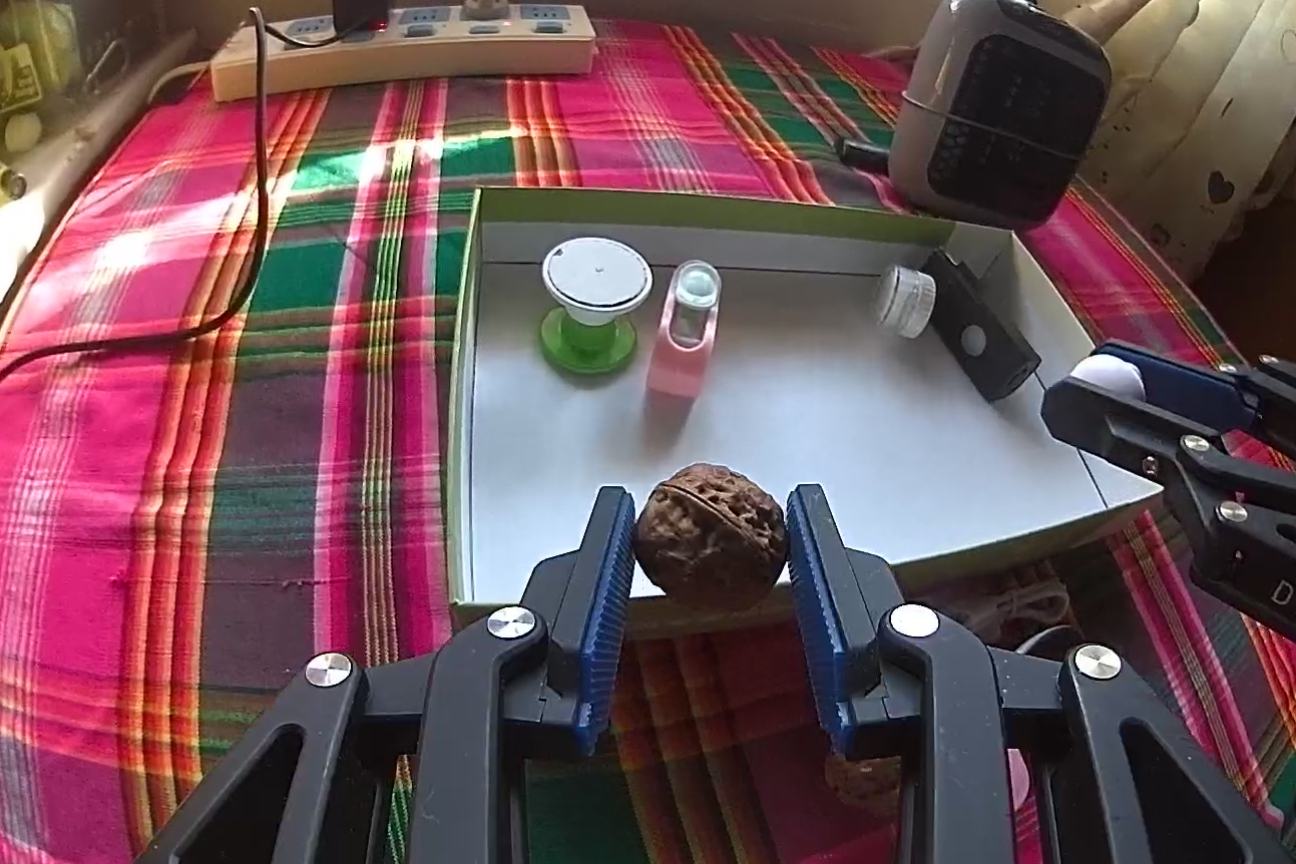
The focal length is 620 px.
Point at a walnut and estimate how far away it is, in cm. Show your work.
Pixel: (710, 535)
Edge pixels: (644, 506), (778, 573)
Apparent size = √((778 - 644)² + (573 - 506)²) = 150 px
Real size ≈ 2.8 cm
Depth = focal length · real size / apparent size = 620 · 2.8 / 150 = 11.6 cm
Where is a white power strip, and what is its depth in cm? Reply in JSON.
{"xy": [432, 38], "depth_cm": 31.2}
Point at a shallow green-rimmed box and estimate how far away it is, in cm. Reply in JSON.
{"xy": [944, 481], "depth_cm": 20.4}
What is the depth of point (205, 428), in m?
0.150
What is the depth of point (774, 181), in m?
0.316
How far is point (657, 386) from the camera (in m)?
0.195
